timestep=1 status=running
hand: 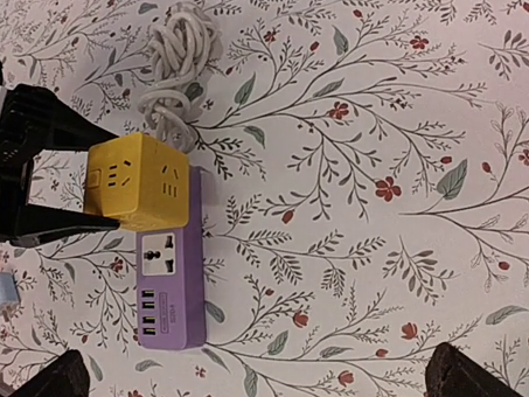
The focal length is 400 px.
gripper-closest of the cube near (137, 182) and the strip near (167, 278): The cube
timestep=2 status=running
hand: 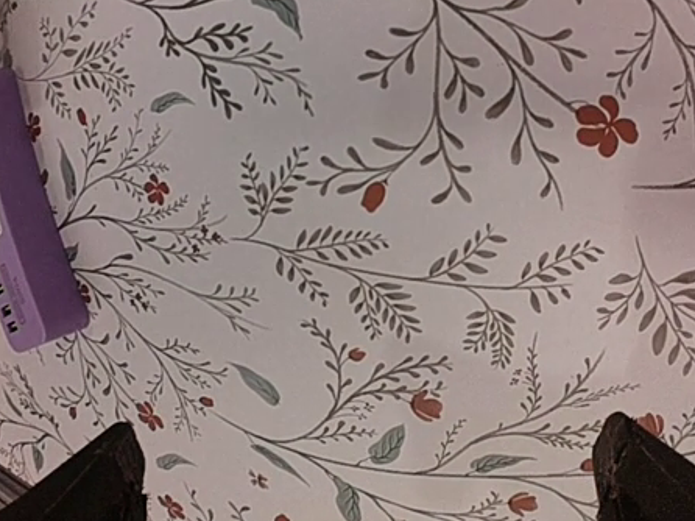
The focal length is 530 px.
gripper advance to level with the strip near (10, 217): 14 cm
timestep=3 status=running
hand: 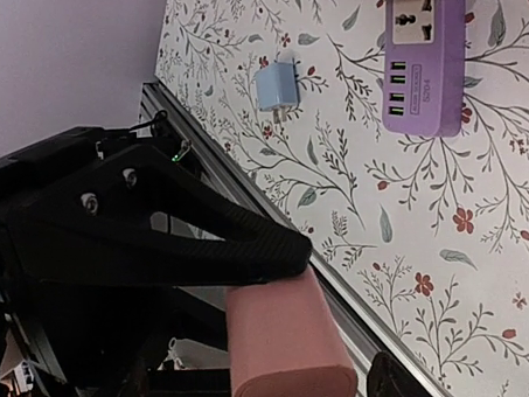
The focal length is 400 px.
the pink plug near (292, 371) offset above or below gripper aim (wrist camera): 2 cm up
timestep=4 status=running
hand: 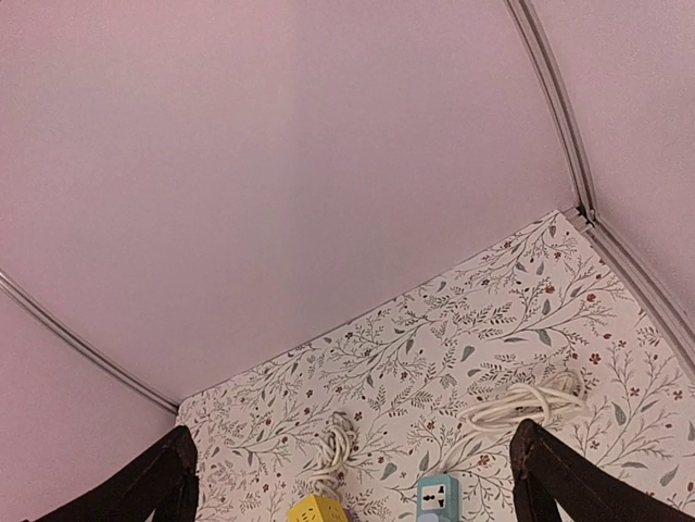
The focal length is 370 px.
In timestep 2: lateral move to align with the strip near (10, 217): 18 cm to the left
